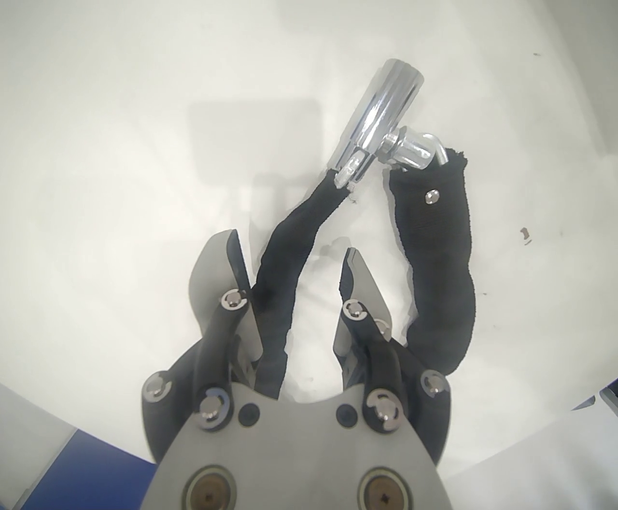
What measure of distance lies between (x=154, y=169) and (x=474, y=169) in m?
0.176

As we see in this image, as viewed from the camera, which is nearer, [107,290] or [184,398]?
[184,398]

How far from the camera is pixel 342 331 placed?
0.086 meters

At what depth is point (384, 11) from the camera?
0.304 ft

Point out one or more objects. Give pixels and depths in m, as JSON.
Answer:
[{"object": "lock", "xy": [381, 111], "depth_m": 0.096}]

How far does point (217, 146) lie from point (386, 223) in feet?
0.339

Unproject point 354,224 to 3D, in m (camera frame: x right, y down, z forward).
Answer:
(0.032, -0.018, 0.135)

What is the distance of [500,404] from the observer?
188 millimetres

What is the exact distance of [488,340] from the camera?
16.0 cm

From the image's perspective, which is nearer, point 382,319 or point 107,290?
point 382,319

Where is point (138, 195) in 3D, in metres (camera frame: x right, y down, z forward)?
(-0.099, -0.036, 0.138)

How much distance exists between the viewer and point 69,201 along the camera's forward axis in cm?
14.1

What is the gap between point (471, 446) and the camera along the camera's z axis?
0.217 meters

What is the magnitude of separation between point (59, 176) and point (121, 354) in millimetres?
159

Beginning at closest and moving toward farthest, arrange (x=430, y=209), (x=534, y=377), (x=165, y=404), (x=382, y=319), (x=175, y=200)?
(x=165, y=404) → (x=382, y=319) → (x=430, y=209) → (x=175, y=200) → (x=534, y=377)

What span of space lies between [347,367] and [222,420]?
4.5 cm

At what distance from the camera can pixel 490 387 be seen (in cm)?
18.0

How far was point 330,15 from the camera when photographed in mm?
95
